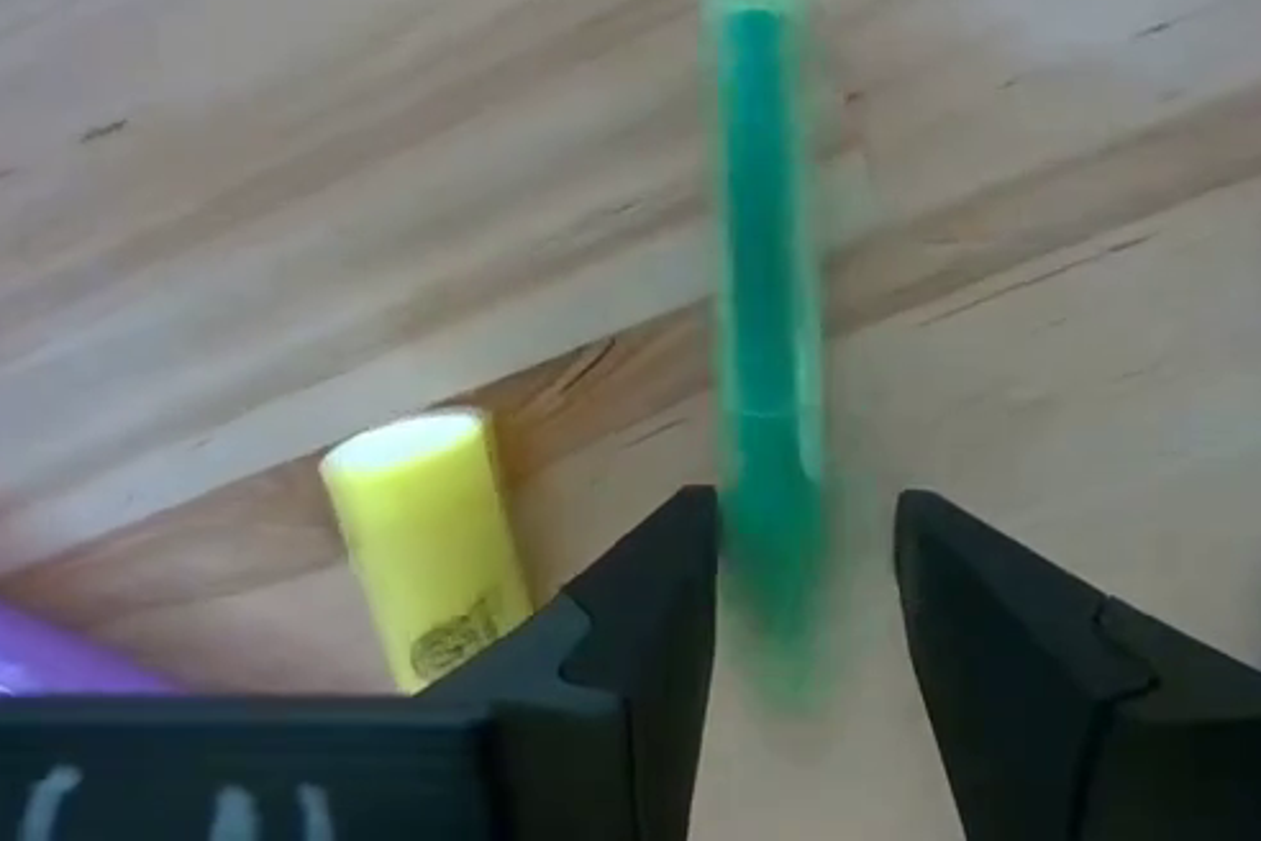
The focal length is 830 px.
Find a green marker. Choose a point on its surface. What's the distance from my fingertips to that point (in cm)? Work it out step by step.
Where the fingertips would meet: pixel (821, 534), depth ≈ 11.0 cm
Green marker: pixel (759, 357), depth ≈ 10.5 cm
Forward = object depth - fingertip depth = 10.5 - 11.0 = -0.5 cm
Right of the fingertips ≈ -0.8 cm
Down from the fingertips ≈ -2.3 cm
Straight-line distance = √(forward² + right² + down²) = √((-0.5)² + (-0.8)² + (-2.3)²) = 2.5 cm
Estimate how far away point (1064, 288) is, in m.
0.102
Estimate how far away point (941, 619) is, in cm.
8.8
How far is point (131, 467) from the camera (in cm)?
11.4
